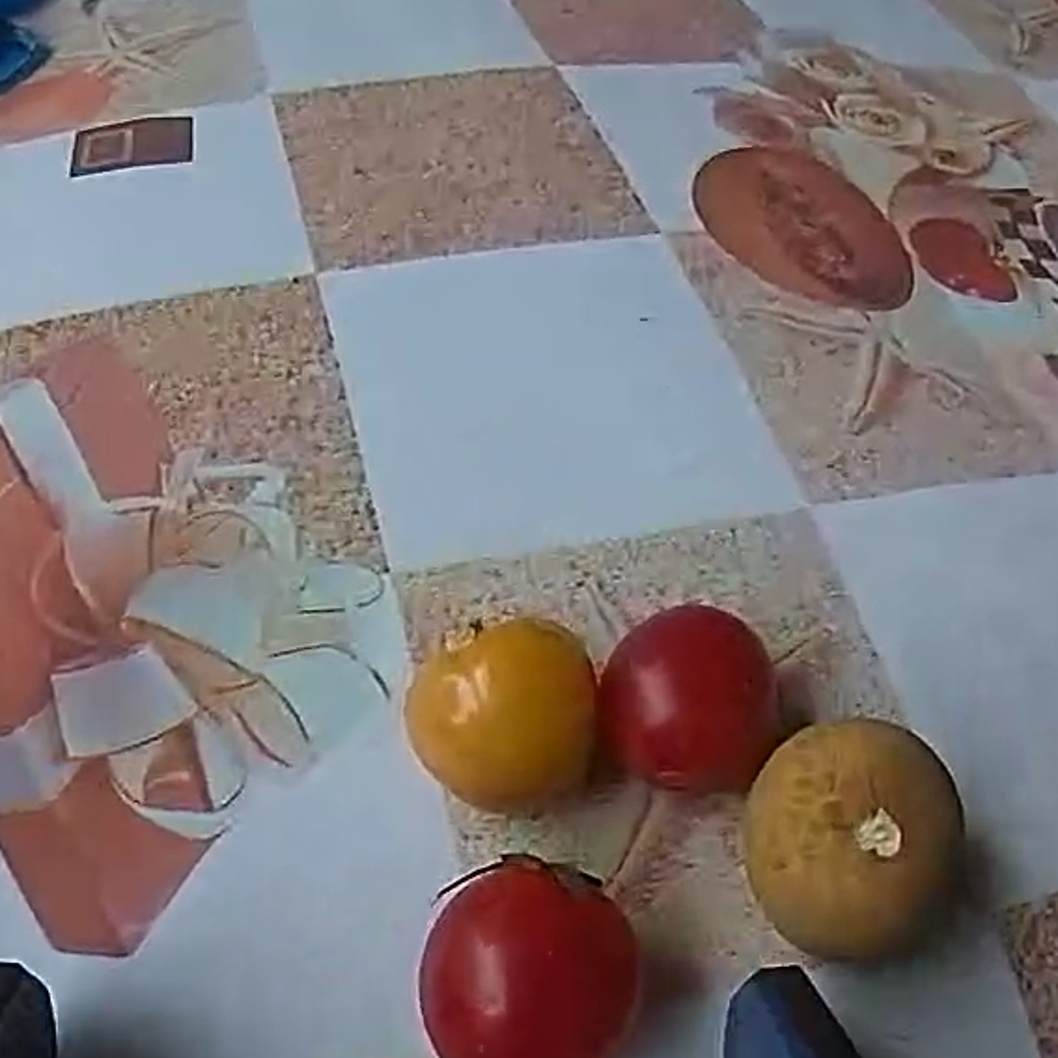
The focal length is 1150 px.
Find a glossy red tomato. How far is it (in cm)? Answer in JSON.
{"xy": [527, 982], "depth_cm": 10.8}
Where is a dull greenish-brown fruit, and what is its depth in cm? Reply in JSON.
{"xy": [853, 836], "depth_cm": 11.0}
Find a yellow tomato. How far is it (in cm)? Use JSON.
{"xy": [499, 711], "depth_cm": 12.5}
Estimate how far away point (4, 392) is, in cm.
17.8
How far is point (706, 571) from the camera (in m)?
0.155
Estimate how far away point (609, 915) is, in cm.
11.2
